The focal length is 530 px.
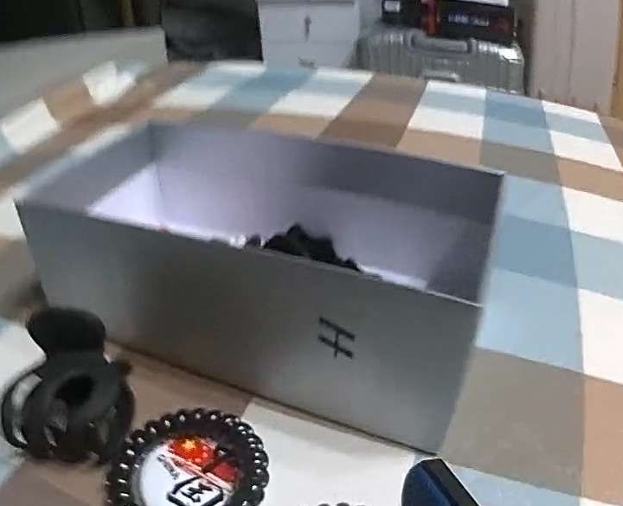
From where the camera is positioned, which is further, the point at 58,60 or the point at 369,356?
the point at 58,60

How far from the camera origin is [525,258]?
0.903ft

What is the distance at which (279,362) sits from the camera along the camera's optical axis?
0.179m

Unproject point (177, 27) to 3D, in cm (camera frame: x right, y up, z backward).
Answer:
(-46.5, 87.0, -186.3)

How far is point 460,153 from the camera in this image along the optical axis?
0.392 meters

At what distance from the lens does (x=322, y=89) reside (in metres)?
0.530

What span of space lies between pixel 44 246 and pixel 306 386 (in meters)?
0.121

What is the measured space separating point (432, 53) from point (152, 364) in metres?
1.343

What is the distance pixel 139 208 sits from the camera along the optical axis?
275 millimetres

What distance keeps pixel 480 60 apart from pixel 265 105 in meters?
1.043

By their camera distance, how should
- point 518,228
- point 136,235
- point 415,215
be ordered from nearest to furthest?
point 136,235
point 415,215
point 518,228

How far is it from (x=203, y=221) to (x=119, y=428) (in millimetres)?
148

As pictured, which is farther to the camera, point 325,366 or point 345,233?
point 345,233

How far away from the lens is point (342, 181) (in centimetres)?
24.4

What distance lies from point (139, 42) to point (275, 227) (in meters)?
0.469

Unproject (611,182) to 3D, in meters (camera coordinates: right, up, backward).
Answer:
(0.236, 0.059, -0.367)

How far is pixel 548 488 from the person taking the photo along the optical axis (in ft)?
0.523

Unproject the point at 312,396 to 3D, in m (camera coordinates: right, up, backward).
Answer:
(0.001, -0.049, -0.181)

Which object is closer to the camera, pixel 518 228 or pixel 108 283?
pixel 108 283

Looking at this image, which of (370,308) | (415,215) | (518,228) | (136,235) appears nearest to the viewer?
(370,308)

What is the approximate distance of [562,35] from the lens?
1381 millimetres

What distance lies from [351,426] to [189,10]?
6.607 feet

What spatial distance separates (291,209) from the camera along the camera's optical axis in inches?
10.32
